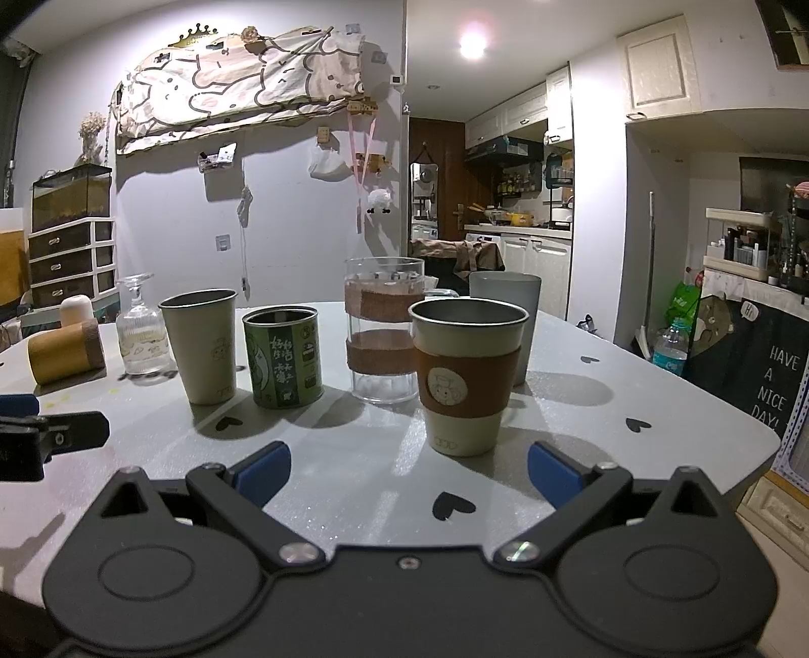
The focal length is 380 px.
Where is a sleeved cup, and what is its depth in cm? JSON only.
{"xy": [468, 375], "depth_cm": 23.1}
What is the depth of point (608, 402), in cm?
34.0
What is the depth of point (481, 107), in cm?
260.1
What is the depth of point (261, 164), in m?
1.116
